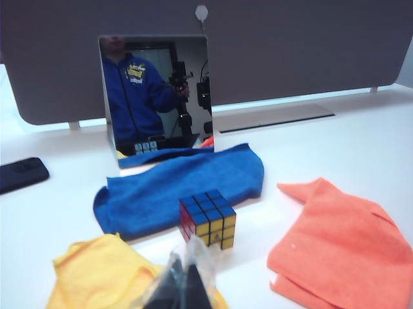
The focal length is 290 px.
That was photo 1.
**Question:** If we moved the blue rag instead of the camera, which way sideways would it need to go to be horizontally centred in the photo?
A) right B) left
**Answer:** A

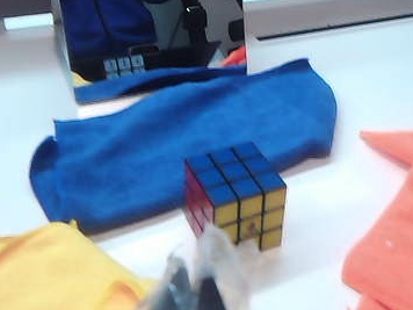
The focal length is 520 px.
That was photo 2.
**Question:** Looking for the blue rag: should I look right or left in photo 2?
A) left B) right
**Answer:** A

